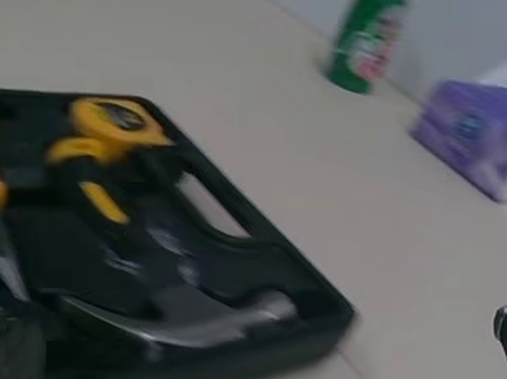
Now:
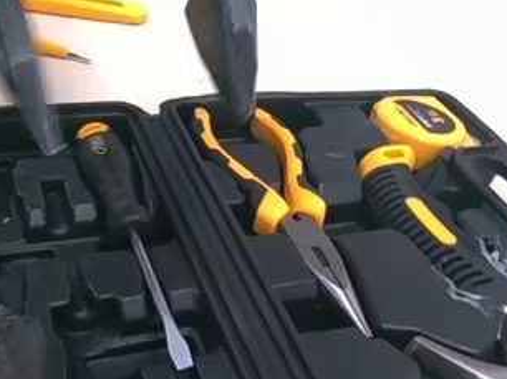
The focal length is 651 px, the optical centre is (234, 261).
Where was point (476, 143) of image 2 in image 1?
[165, 142]
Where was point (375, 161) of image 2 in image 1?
[61, 151]
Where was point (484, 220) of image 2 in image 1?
[158, 205]
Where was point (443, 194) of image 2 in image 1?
[126, 182]
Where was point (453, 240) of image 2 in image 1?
[124, 219]
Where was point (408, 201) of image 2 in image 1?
[83, 185]
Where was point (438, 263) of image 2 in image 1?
[106, 238]
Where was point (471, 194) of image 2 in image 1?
[152, 183]
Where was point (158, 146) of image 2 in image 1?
out of view
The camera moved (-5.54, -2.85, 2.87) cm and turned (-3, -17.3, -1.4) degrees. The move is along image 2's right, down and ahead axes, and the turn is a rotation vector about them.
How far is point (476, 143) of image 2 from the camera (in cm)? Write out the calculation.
Same point in image 1: (165, 142)
Lens distortion: small
With the camera's turn undone = (165, 142) rotated by (3, 17.3, 1.4) degrees = (367, 105)
Shift in x = 367 - 476 = -109 px
Pixels from centre = 367 - 234 = 133 px
Depth = (focal length · move right - pixels from centre · move ahead) / shift = (651 · (-5.54) - 133 · 2.87) / (-109) = (-3606.54 - 381.71) / (-109) = -3988.25 / (-109) = 36.6 cm
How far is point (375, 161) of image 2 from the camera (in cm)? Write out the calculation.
Same point in image 1: (61, 151)
Lens distortion: small
With the camera's turn undone = (61, 151) rotated by (3, 17.3, 1.4) degrees = (264, 118)
Shift in x = 264 - 375 = -111 px
Pixels from centre = 264 - 234 = 30 px
Depth = (focal length · move right - pixels from centre · move ahead) / shift = (651 · (-5.54) - 30 · 2.87) / (-111) = (-3606.54 - 86.1) / (-111) = -3692.64 / (-111) = 33.3 cm
